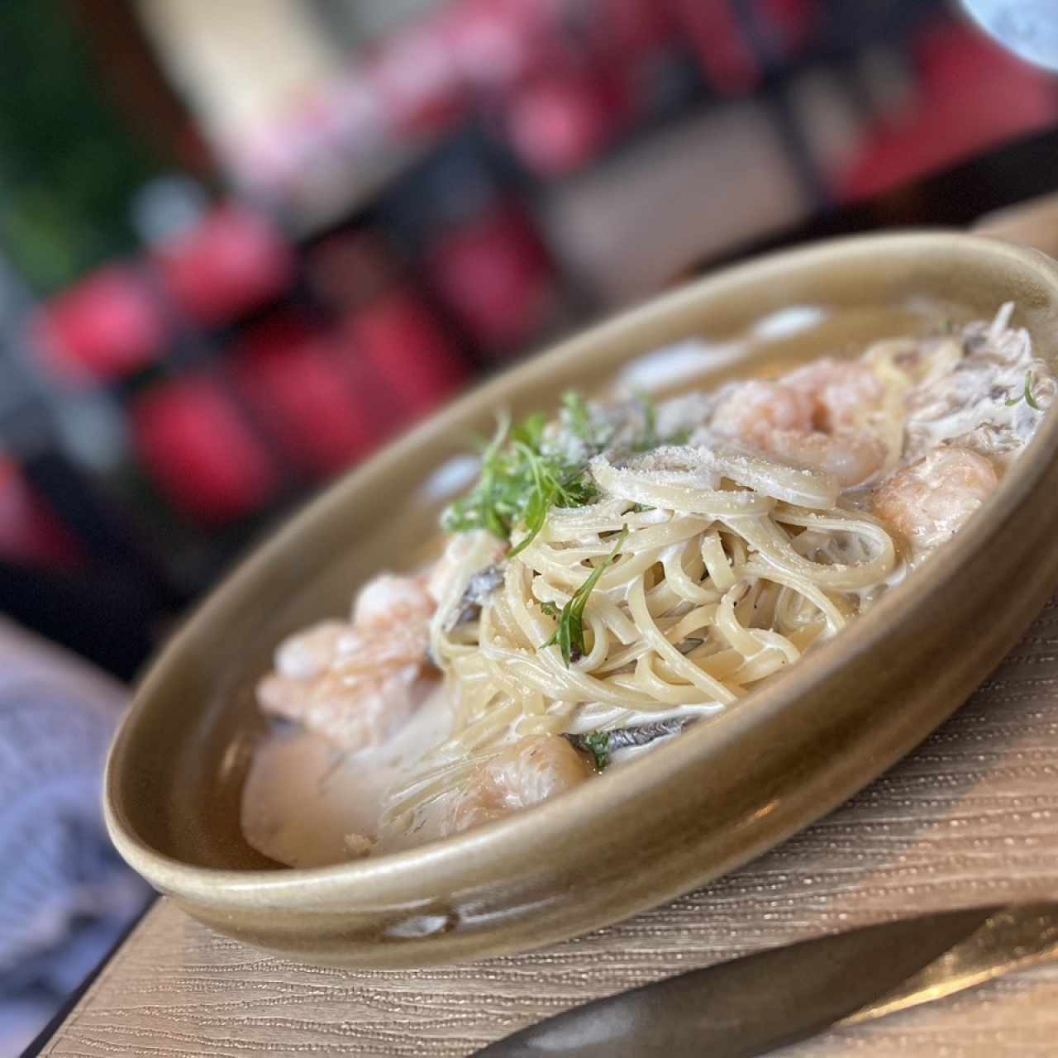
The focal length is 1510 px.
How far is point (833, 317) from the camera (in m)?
0.358
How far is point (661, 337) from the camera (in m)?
0.385
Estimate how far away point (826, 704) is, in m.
0.229
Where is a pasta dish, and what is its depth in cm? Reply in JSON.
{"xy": [637, 584], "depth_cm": 28.7}
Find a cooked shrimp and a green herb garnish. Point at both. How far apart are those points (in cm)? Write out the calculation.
Cooked shrimp: at (355, 668), depth ≈ 32.0 cm
Green herb garnish: at (543, 469), depth ≈ 30.4 cm
Difference in the image plane ≈ 5.7 cm
Depth difference = 32.0 - 30.4 = 1.6 cm
Straight-line distance = √(difference in the image plane² + depth difference²) = √(5.7² + 1.6²) = 5.9 cm
